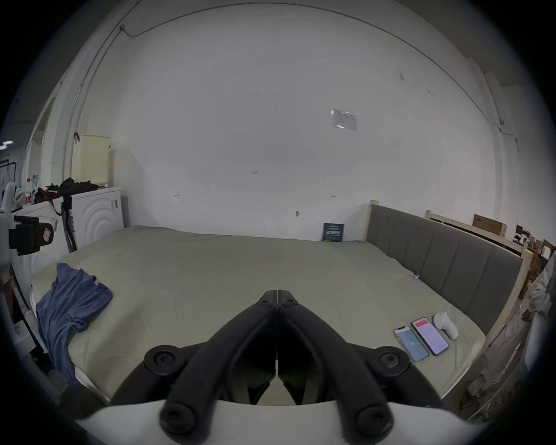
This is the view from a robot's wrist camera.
How far is point (397, 197) from me, looking through this camera?

I'd say 1.222 m.

Give me the depth of point (329, 190).

It's 1.202 m away.

Give the 3D distance separating point (329, 190) and point (250, 132).

Around 0.741 m.

